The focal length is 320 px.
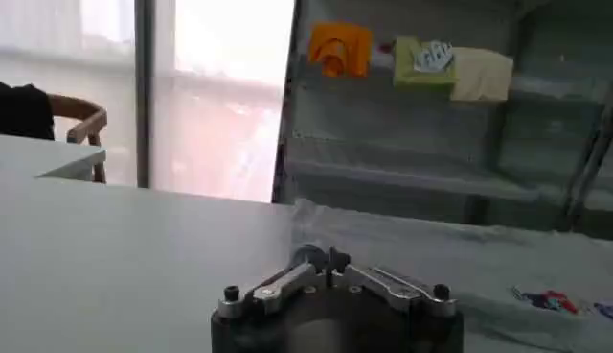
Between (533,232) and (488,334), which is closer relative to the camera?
(488,334)

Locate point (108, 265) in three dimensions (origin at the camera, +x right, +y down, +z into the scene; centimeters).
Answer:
(-18.9, 8.5, 30.2)

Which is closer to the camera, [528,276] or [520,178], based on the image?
[528,276]

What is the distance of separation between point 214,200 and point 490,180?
3.506 feet

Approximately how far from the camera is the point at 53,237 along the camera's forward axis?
332 mm

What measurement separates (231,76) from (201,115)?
0.244 m

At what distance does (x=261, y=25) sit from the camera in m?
1.426

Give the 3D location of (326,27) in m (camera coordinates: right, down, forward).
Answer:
(0.061, -0.430, 0.905)

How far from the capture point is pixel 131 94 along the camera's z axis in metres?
1.532

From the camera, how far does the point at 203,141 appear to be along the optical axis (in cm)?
158.9

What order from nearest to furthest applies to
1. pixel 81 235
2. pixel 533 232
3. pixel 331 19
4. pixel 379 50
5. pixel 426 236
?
1. pixel 81 235
2. pixel 426 236
3. pixel 533 232
4. pixel 379 50
5. pixel 331 19

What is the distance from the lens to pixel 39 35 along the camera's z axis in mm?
1443

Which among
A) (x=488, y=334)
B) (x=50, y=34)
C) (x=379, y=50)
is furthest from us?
(x=50, y=34)

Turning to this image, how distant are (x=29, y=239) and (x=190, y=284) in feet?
0.597

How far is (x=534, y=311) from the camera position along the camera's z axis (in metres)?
0.324

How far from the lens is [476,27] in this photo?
1.314 m

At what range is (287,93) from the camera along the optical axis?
1.301 meters

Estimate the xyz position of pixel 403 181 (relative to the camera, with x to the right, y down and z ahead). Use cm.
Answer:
(32.8, 1.5, 104.7)

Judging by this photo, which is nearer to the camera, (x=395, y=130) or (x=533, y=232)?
(x=533, y=232)

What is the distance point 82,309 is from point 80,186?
26.7 cm

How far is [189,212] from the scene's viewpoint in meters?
0.429

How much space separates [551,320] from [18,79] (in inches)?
82.08

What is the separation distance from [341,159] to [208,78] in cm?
81.8
